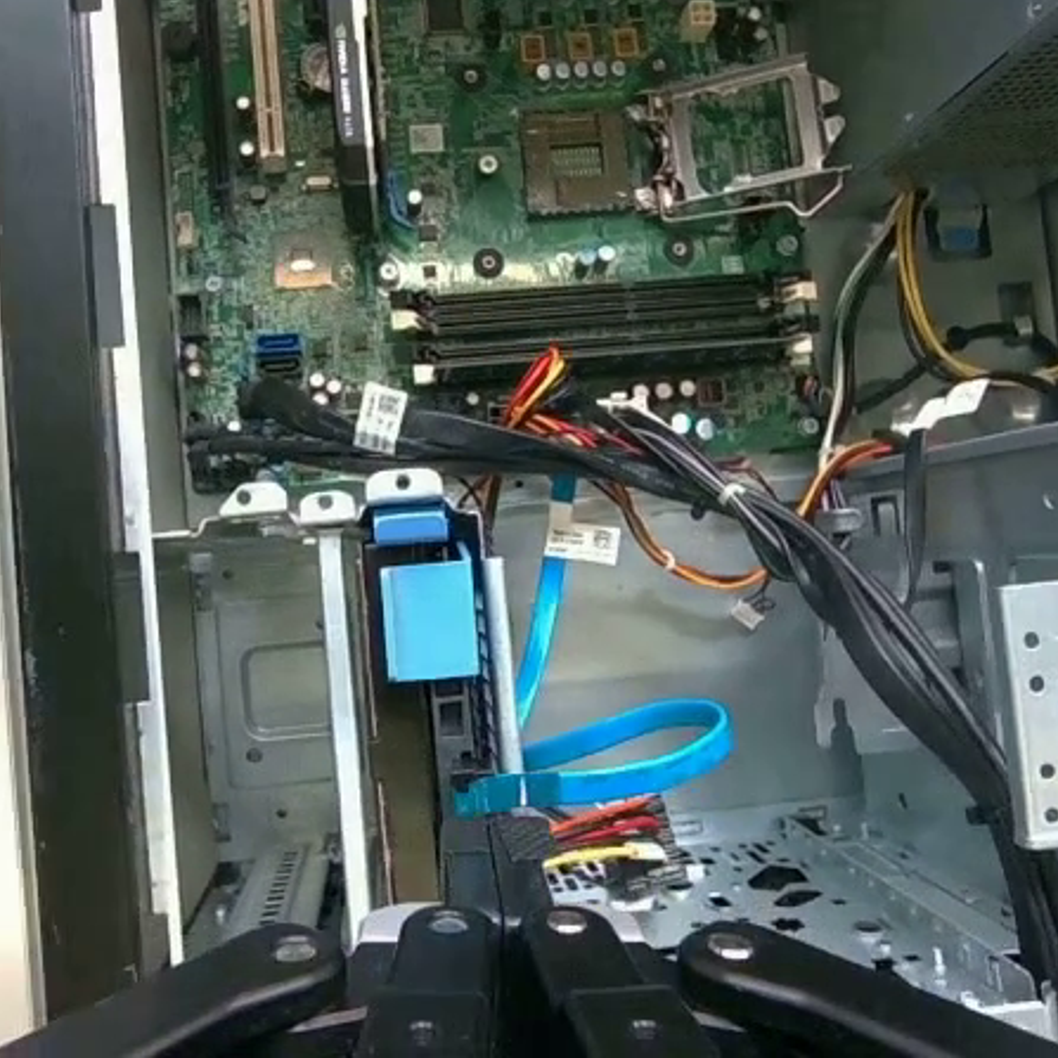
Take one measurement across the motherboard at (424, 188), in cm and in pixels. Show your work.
True size ≈ 24.5 cm
Opposite edges: (169, 188), (820, 188)
Size in pixels = 820 − 169 = 651 px
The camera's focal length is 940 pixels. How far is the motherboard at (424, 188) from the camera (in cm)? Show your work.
Depth = focal length × true size ÷ size in pixels = 940 × 24.5 ÷ 651 = 35.4 cm
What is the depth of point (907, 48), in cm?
30.0
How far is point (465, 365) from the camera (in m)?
0.34
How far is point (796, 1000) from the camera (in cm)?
10.2
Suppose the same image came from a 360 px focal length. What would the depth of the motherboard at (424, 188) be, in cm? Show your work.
Depth = focal length × true size ÷ size in pixels = 360 × 24.5 ÷ 651 = 13.5 cm
